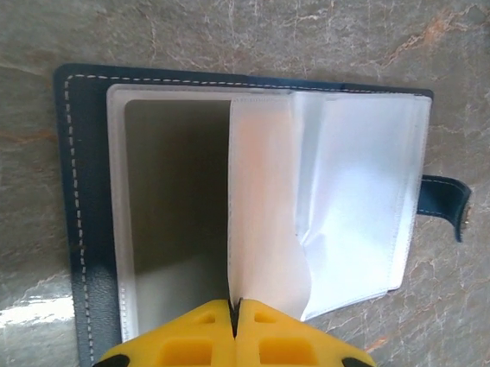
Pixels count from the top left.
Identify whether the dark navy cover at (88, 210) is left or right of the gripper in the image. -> left
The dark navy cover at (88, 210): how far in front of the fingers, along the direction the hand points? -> roughly 1.9 cm
